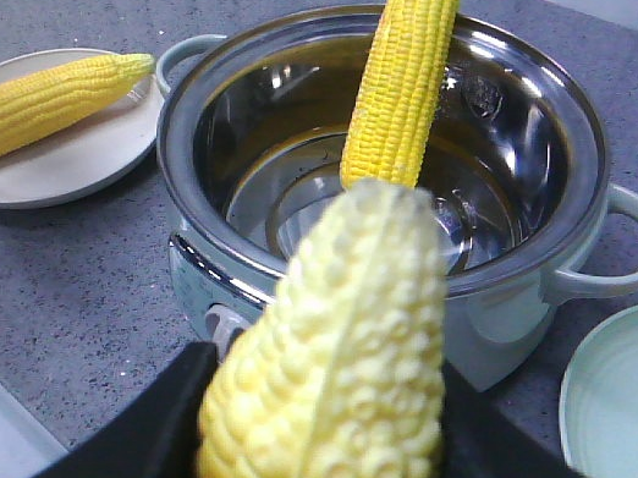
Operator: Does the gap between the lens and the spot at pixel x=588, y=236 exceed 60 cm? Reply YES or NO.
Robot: NO
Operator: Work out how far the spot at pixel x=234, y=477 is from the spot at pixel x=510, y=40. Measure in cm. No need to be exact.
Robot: My estimate is 36 cm.
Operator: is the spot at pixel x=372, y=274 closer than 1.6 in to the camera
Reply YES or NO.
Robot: NO
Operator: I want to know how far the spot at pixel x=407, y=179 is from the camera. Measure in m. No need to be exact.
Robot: Around 0.38 m.
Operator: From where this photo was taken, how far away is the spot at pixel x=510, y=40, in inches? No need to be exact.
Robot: That's 15 in.
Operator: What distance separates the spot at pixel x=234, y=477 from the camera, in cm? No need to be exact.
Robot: 8 cm, roughly.
